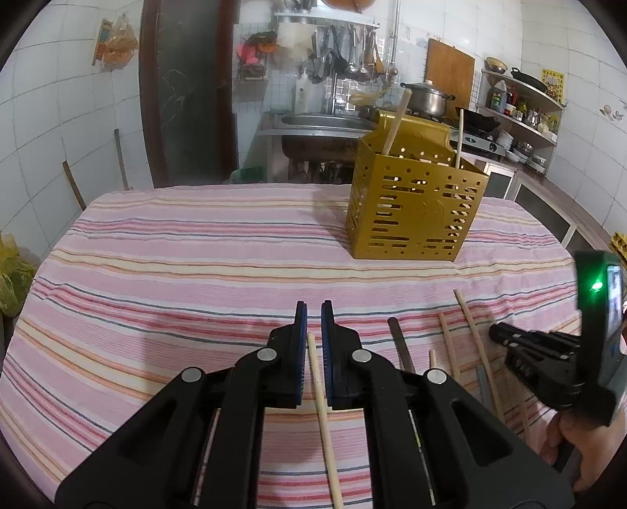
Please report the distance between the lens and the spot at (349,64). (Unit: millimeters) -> 1025
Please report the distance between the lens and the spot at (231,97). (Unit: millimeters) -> 1177
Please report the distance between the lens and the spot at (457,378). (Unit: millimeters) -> 165
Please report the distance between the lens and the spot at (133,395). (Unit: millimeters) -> 128
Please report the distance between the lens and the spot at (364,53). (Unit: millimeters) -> 1037
